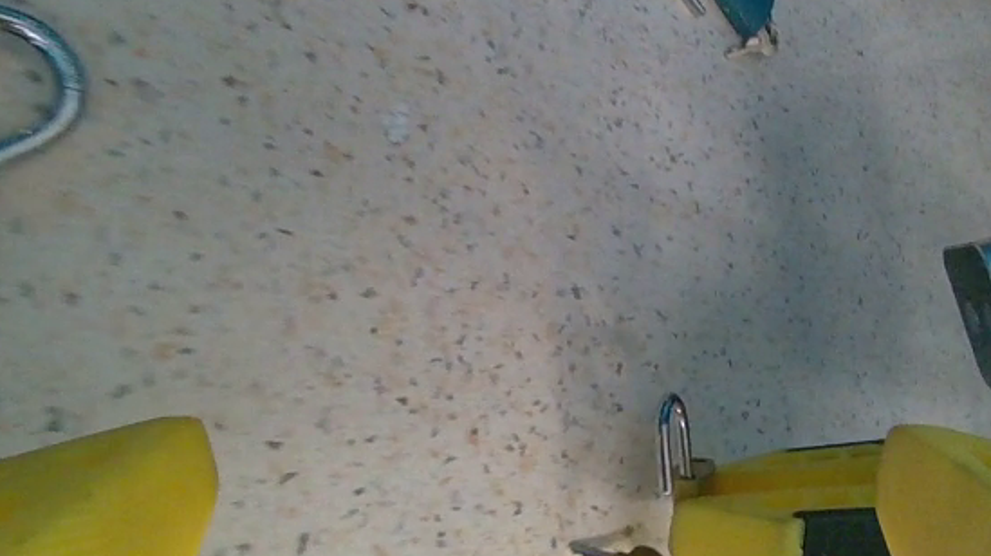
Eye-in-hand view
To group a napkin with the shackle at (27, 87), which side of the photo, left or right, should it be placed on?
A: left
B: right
A
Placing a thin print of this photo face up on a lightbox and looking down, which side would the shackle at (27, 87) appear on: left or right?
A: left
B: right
A
